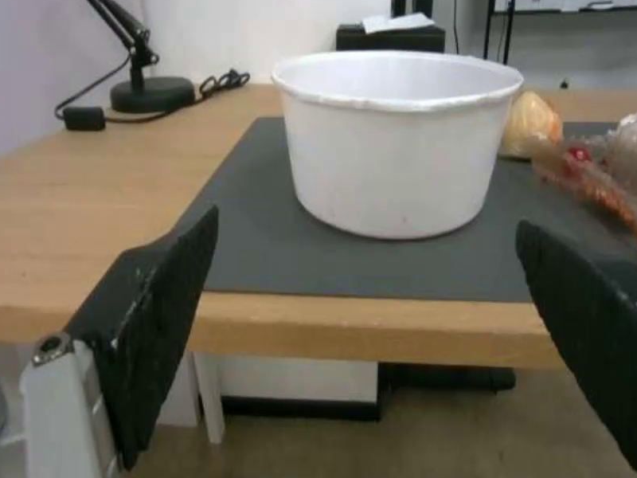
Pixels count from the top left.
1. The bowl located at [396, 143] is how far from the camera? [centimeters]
~27.6 cm
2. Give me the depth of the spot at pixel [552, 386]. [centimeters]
~124.1 cm
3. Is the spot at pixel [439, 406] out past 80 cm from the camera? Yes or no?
Yes
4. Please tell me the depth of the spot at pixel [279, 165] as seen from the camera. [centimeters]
~46.7 cm
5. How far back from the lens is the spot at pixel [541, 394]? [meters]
~1.222 m
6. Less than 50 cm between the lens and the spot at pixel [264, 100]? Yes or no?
No
